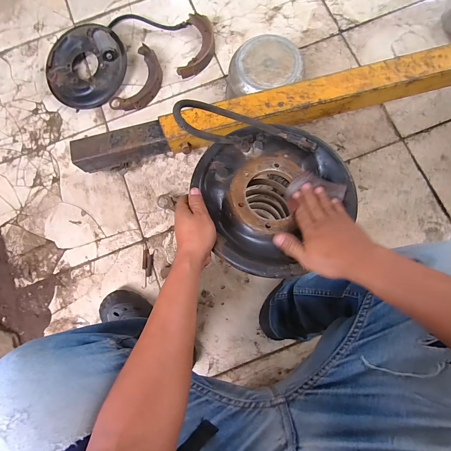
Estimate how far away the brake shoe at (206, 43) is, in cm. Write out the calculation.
Opposite edges: (200, 14), (186, 78)
Real span parallel to the image plane ~ 21.0 cm
Span in pixels = sqrt((200 - 186)**2 + (78 - 14)**2) = 66 px
Focal length ~ 260 px
Distance from the camera = focal length * real span / span in pixels = 260 * 21.0 / 66 = 82.7 cm
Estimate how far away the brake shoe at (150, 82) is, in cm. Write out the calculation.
Opposite edges: (148, 46), (113, 109)
Real span parallel to the image plane ~ 23.0 cm
Span in pixels = sqrt((148 - 113)**2 + (109 - 46)**2) = 72 px
Distance from the camera = focal length * real span / span in pixels = 260 * 23.0 / 72 = 83.1 cm
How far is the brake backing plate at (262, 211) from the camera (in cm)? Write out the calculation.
Opposite edges: (190, 186), (355, 186)
Real span parallel to the image plane ~ 27.5 cm
Span in pixels = 355 - 190 = 165 px
Distance from the camera = focal length * real span / span in pixels = 260 * 27.5 / 165 = 43.3 cm
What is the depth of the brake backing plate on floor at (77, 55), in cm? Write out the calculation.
Opposite edges: (86, 23), (86, 109)
Real span parallel to the image plane ~ 27.2 cm
Span in pixels = 109 - 23 = 86 px
Distance from the camera = focal length * real span / span in pixels = 260 * 27.2 / 86 = 82.2 cm
